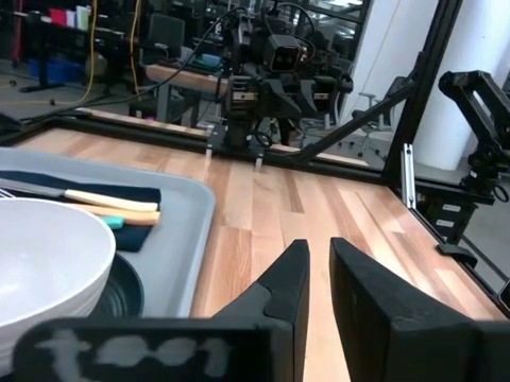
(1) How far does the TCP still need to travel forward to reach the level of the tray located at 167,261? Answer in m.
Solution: approx. 0.23 m
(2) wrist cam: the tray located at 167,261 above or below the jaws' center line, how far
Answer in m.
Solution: 0.14 m down
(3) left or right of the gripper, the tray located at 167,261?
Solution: left
